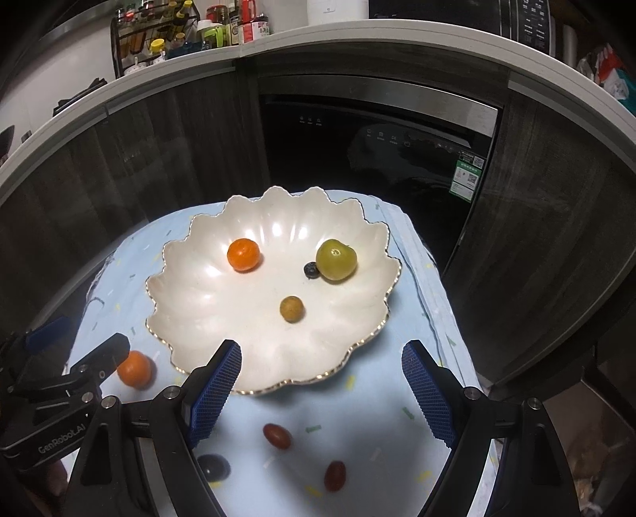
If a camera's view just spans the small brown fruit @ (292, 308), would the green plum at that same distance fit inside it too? no
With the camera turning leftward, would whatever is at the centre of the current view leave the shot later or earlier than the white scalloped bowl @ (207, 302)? earlier
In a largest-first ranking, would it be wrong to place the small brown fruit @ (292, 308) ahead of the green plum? yes
